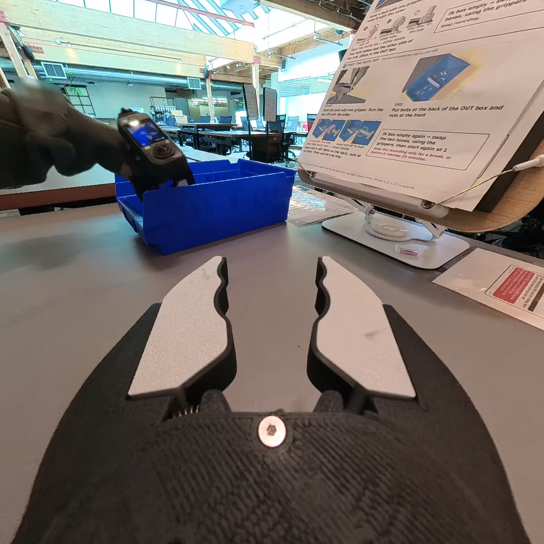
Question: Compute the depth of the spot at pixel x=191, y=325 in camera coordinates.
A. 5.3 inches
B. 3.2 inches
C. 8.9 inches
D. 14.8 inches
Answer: B

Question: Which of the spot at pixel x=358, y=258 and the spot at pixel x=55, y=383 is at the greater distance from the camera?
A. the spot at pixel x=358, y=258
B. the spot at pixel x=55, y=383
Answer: A

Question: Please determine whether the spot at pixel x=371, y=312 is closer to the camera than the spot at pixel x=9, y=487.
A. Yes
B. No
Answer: A

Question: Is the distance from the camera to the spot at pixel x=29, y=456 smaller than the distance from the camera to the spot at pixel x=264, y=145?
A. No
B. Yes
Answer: B

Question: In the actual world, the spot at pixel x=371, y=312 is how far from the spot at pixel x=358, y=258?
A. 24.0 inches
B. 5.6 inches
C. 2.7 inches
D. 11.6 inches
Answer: D

